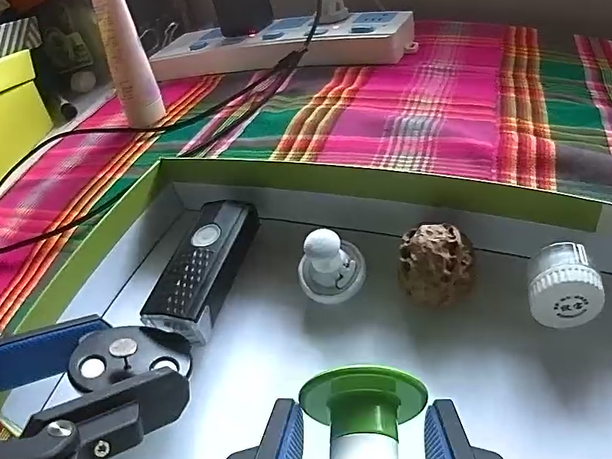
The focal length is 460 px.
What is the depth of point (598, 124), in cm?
24.6
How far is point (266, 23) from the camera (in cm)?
37.2
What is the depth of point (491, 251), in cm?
18.2
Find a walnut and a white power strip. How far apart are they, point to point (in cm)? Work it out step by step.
Walnut: pixel (435, 252), depth ≈ 15.2 cm
White power strip: pixel (381, 35), depth ≈ 31.3 cm
Difference in the image plane ≈ 18.5 cm
Depth difference = 31.3 - 15.2 = 16.1 cm
Total distance = sqrt(difference in the image plane^2 + depth difference^2) = sqrt(18.5^2 + 16.1^2) = 24.5 cm
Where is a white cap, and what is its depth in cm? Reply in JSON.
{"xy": [564, 286], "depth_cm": 13.8}
